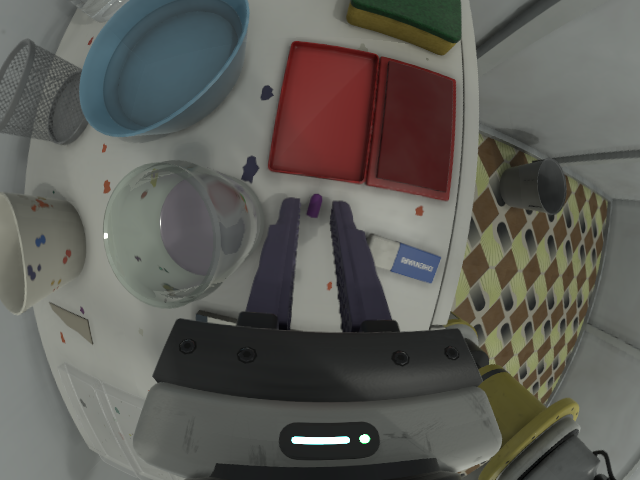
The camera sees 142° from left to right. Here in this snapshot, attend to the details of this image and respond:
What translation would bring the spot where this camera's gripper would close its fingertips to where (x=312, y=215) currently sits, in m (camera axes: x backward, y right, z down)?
(-0.013, -0.002, 0.002)

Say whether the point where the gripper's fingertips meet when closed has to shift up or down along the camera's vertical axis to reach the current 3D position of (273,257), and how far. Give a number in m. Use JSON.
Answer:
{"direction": "down", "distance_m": 0.026}

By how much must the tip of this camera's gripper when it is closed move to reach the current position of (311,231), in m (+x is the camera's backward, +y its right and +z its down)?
(-0.023, -0.003, 0.013)

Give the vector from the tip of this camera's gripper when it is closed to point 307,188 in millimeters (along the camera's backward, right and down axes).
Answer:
(-18, -6, -19)

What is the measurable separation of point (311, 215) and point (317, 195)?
0.015 metres

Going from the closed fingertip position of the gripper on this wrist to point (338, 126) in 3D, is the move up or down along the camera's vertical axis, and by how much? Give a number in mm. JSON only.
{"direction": "up", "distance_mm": 65}

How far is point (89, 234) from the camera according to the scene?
0.584 feet

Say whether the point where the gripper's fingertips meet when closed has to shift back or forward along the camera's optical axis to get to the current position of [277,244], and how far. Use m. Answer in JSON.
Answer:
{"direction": "back", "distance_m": 0.054}

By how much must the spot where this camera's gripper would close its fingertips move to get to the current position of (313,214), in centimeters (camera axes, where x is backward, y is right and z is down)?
(-1.3, -0.2, 0.1)

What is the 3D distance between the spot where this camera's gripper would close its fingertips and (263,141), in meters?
0.067

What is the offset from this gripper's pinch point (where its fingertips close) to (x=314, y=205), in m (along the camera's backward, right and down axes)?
(-0.012, -0.001, -0.005)

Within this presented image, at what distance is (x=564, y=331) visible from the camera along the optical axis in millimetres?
1199

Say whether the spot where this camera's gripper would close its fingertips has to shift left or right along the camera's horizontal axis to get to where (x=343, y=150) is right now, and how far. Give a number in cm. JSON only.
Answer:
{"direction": "right", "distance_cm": 2.0}

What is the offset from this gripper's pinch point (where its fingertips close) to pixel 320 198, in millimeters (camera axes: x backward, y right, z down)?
(-13, 3, -10)

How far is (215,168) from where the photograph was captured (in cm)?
17.9

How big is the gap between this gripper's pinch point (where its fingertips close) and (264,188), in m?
0.045

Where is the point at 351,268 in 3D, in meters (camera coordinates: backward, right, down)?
(-0.104, 0.013, 0.012)

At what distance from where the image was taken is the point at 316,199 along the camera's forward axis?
0.179 m
